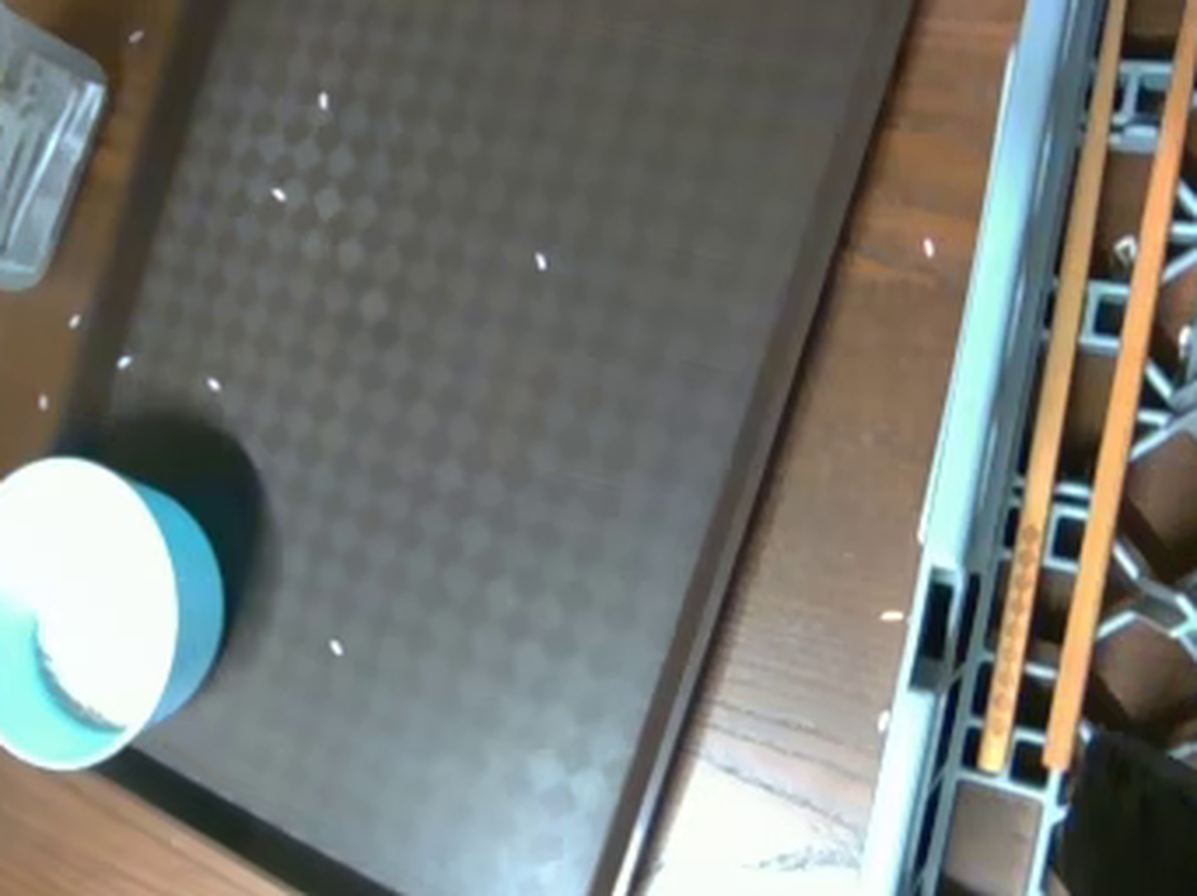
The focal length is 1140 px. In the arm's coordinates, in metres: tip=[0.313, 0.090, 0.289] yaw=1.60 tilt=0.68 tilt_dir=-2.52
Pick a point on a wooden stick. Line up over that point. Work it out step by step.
Wooden stick: pixel (1111, 477)
Where the gripper would land: (878, 632)
Gap right in the image: about 0.067 m
Gap up in the image: about 0.047 m
Image right, in the arm's axes = (cos(yaw), sin(yaw)) = (cos(1.60), sin(1.60)) = (-0.029, 1.000)
Image up, in the arm's axes = (-sin(yaw), cos(yaw)) = (-1.000, -0.029)
Move = gap right * image right + gap up * image up = 0.067 * (-0.029, 1.000) + 0.047 * (-1.000, -0.029) = (-0.049, 0.066) m
Goal = tip + move = (0.313, 0.090) + (-0.049, 0.066) = (0.264, 0.156) m
Distance to move = sqrt((-0.049)^2 + 0.066^2) = 0.082 m
Already lined up (within 0.02 m)? 0.082 >= 0.02, so no
